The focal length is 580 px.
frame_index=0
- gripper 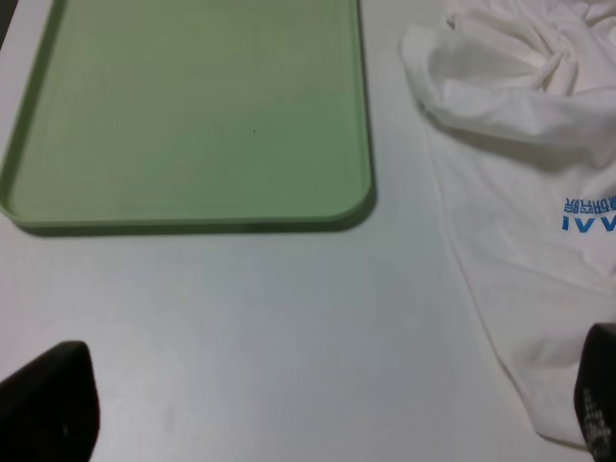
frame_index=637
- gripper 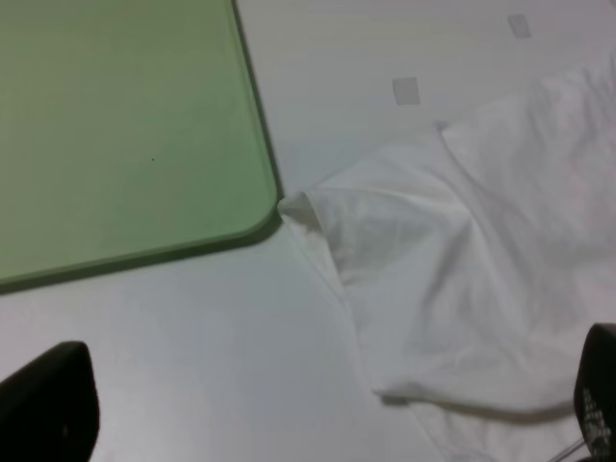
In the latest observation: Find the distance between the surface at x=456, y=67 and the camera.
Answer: 49.2 cm.
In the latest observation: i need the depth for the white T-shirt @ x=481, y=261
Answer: 39.8 cm.
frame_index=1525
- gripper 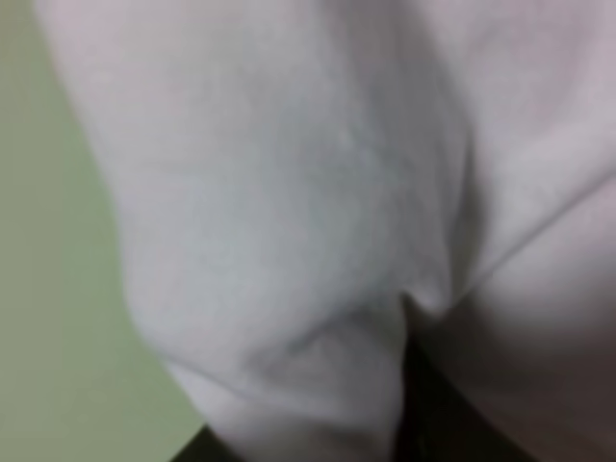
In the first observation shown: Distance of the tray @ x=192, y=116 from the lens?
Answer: 44.9 cm.
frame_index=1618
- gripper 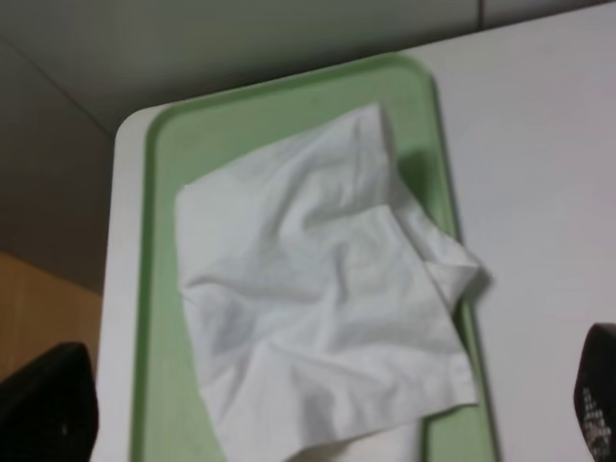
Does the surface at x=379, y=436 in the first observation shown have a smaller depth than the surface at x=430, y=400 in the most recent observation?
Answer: Yes.
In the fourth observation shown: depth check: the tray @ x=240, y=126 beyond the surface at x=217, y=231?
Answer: Yes.
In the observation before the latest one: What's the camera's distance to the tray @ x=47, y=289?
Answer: 17.4 cm.
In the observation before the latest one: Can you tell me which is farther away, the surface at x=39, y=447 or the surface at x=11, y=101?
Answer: The surface at x=39, y=447.
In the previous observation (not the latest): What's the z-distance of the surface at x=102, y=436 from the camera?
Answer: 18.3 cm.
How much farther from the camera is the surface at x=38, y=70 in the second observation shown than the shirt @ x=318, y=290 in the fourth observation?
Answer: 7.6 cm.
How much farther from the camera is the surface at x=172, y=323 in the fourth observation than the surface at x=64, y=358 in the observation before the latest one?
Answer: 30.1 cm.
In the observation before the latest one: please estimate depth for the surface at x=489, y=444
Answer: 8.1 cm.
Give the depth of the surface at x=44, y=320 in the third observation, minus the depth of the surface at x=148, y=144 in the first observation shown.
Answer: -25.9 cm.
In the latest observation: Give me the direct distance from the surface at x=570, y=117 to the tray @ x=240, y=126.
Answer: 27.6 cm.
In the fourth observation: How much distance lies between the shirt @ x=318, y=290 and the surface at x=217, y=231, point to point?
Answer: 8.2 cm.
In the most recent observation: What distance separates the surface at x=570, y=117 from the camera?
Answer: 45.4 cm.
